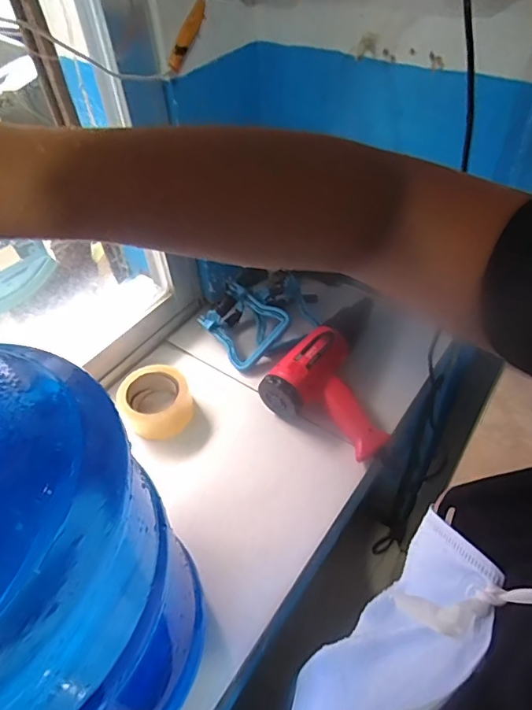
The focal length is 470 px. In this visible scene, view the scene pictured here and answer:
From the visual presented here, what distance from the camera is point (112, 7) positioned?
546 mm

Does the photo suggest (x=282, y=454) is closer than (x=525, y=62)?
No

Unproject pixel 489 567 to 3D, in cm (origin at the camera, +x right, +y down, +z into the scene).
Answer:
(11.5, 10.9, 24.3)

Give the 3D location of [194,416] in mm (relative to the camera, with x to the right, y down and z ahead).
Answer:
(-109, 94, 726)

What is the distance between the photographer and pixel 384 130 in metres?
0.737

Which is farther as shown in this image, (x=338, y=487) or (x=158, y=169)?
(x=338, y=487)

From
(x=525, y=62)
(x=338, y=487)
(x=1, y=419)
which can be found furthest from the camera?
(x=338, y=487)

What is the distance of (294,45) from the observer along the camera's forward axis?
0.666 m

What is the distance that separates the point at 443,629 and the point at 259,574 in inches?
15.71

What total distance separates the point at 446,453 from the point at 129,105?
75.9cm

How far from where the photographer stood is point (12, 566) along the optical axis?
0.788 ft

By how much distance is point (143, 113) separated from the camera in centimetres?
61.0

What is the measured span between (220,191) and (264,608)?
0.499 m

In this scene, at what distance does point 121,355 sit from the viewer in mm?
825

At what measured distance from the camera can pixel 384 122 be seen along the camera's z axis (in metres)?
0.720

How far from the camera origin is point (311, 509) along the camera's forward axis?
64.2 cm

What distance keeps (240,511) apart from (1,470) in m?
0.434

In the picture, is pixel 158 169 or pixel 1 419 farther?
pixel 1 419

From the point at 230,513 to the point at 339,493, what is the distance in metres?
0.151

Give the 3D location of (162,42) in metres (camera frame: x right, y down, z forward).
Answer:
(-0.130, -0.392, 0.593)

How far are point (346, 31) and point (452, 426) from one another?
647 mm

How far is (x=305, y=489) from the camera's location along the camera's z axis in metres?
0.659

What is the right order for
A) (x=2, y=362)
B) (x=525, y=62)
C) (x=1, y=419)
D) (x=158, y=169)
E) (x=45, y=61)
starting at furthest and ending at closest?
(x=45, y=61) > (x=525, y=62) > (x=2, y=362) > (x=1, y=419) > (x=158, y=169)
